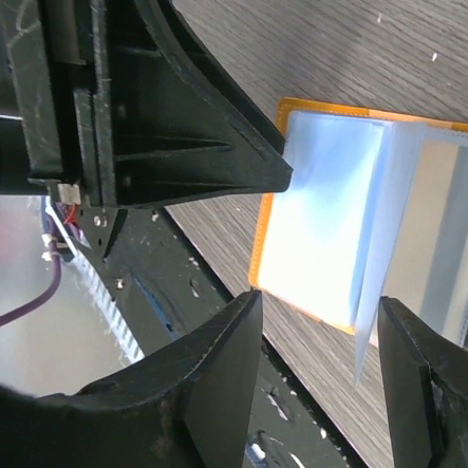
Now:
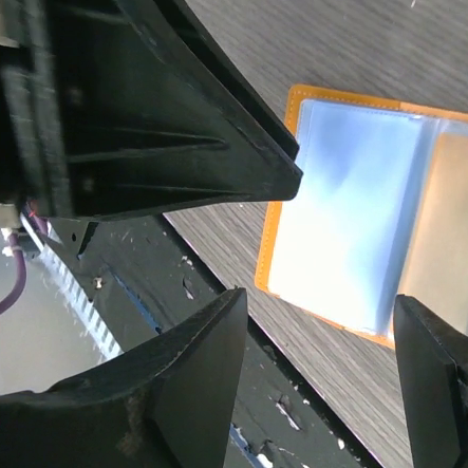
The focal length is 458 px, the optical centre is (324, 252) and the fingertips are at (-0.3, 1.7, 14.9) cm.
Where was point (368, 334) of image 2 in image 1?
[343, 325]
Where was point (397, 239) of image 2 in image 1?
[364, 235]
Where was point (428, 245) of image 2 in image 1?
[390, 240]
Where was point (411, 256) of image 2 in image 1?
[375, 250]
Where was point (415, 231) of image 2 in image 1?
[379, 228]
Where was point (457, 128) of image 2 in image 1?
[415, 131]
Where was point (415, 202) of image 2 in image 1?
[380, 200]
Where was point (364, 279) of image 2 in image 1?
[339, 274]
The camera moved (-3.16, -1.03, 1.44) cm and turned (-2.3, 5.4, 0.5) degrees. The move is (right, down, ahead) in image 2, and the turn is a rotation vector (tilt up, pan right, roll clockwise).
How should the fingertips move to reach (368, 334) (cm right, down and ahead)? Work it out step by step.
Same point in image 1: (343, 325)
Lens distortion: small
Without the rotation = (343, 325) rotated by (2.3, -5.4, -0.5) degrees = (300, 306)
Parallax in x = 300 − 368 = -68 px
Pixels from centre = 300 − 324 = -24 px
Depth = (focal length × move right − pixels from centre × move ahead) / parallax = (458 × (-3.16) − (-24) × 1.44) / (-68) = (-1447.28 − (-34.56)) / (-68) = -1412.72 / (-68) = 20.8 cm
Right of the camera = (x − centre x) × depth / focal length = (368 − 324) × 20.8 / 458 = 2.0 cm
Down from the camera = (y − centre y) × depth / focal length = (334 − 252) × 20.8 / 458 = 3.7 cm
From the fingertips = (right, down, depth) − fingertips = (2.0, 3.7, 20.8) − (-0.3, 1.7, 14.9) = (2.3, 2.0, 5.9) cm
Between the fingers? no
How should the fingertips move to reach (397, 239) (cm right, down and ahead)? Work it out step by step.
Same point in image 1: (364, 235)
Lens distortion: small
Without the rotation = (364, 235) rotated by (2.3, -5.4, -0.5) degrees = (321, 216)
Parallax in x = 321 − 397 = -76 px
Pixels from centre = 321 − 324 = -3 px
Depth = (focal length × move right − pixels from centre × move ahead) / parallax = (458 × (-3.16) − (-3) × 1.44) / (-76) = (-1447.28 − (-4.32)) / (-76) = -1442.96 / (-76) = 19.0 cm
Right of the camera = (x − centre x) × depth / focal length = (397 − 324) × 19.0 / 458 = 3.0 cm
Down from the camera = (y − centre y) × depth / focal length = (239 − 252) × 19.0 / 458 = -0.5 cm
From the fingertips = (right, down, depth) − fingertips = (3.0, -0.5, 19.0) − (-0.3, 1.7, 14.9) = (3.3, -2.2, 4.1) cm
Between the fingers? no
